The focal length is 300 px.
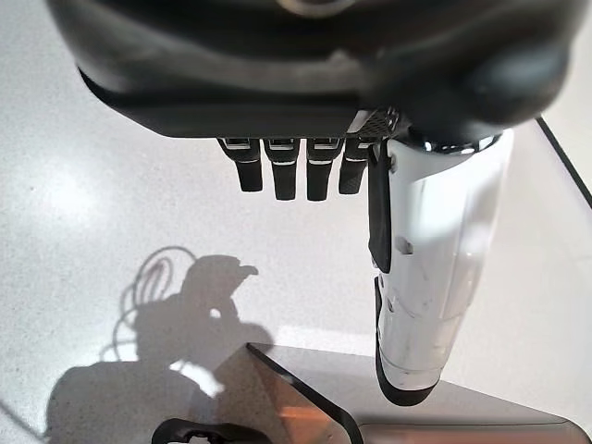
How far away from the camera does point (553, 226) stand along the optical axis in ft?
3.512

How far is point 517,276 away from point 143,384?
98.3 centimetres

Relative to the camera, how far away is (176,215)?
0.554 m

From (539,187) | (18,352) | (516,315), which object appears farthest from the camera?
(539,187)

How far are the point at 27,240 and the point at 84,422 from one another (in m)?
0.278

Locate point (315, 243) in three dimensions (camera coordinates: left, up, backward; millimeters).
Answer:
(-26, -56, -650)

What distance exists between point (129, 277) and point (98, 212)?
125 millimetres

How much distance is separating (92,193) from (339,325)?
1.676 ft

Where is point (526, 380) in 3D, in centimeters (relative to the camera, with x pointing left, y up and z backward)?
(-56.3, -41.0, -75.2)

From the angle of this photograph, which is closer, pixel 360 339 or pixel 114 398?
pixel 114 398

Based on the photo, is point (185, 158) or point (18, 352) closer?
point (18, 352)

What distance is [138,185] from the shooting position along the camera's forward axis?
548mm

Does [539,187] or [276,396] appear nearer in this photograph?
[276,396]

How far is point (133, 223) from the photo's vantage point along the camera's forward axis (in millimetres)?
521

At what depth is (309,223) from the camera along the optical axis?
26.16 inches

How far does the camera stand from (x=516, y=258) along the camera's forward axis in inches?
36.18

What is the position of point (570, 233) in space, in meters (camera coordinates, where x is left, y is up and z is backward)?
(-0.979, -0.056, -1.094)

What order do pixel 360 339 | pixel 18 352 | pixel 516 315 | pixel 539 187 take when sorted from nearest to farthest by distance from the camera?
pixel 18 352, pixel 360 339, pixel 516 315, pixel 539 187

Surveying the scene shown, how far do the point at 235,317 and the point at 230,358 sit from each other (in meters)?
0.065

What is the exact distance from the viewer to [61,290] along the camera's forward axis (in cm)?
44.7

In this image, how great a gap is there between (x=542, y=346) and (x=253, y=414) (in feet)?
2.663

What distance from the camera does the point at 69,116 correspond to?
1.811 feet

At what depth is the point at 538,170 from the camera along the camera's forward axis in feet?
3.842
